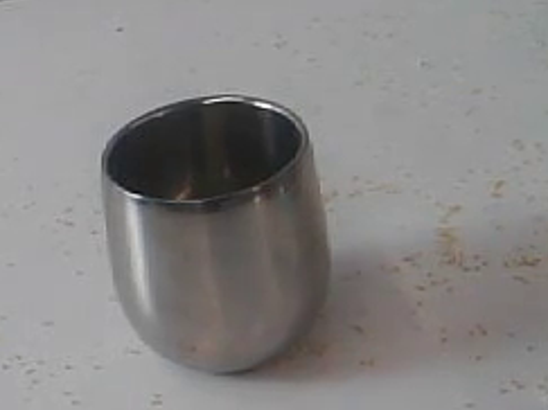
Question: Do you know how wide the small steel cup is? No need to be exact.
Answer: ~7 cm

